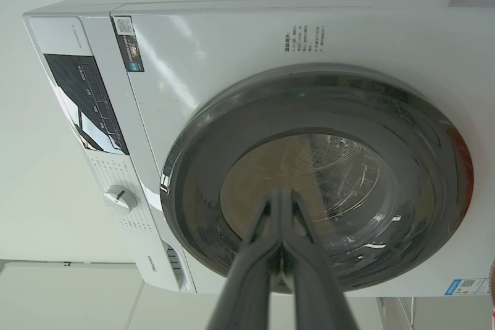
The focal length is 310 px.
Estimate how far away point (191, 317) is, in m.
1.468
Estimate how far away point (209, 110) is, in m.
0.368
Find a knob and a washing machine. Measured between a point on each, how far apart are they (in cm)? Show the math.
Knob: pixel (119, 197), depth ≈ 52.9 cm
Washing machine: pixel (407, 93), depth ≈ 35.1 cm
Gap across the image ≈ 44.3 cm
Depth gap = 52.9 − 35.1 = 17.8 cm
Total distance = √(gap across the image² + depth gap²) = √(44.3² + 17.8²) = 47.7 cm
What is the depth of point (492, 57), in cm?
36.7
